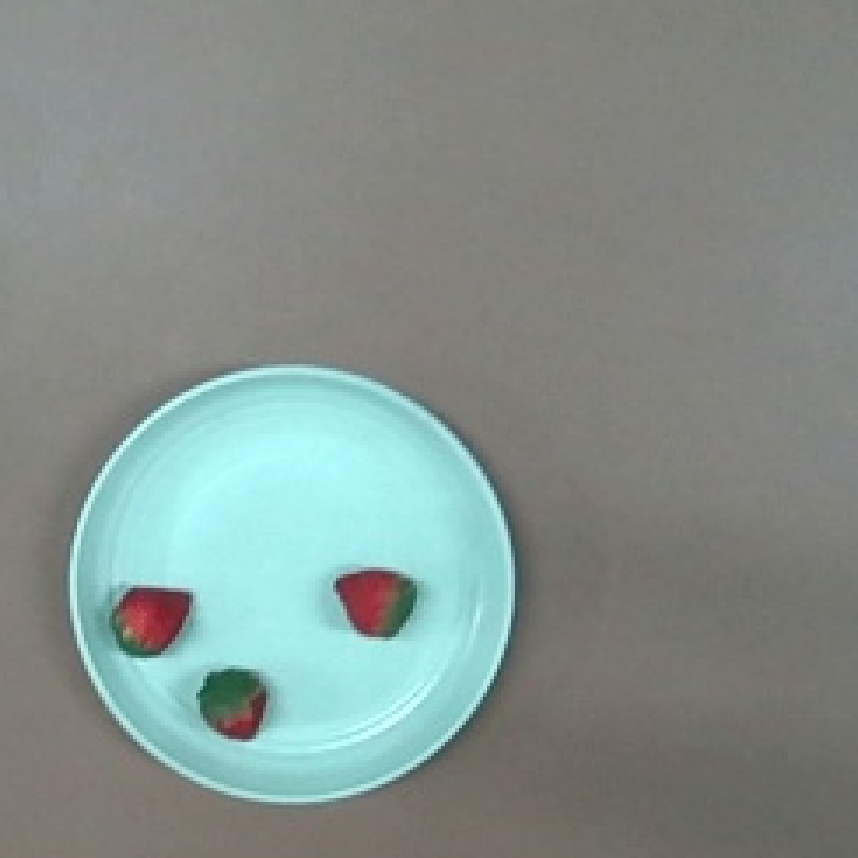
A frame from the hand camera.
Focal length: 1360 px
The breadth of the mint-green plate at x=278, y=481 is about 19.9 cm.
The range from the camera to the strawberry at x=379, y=597 is 59.9 cm.
Along the camera's viewing axis, the mint-green plate at x=278, y=481 is 62.1 cm out.
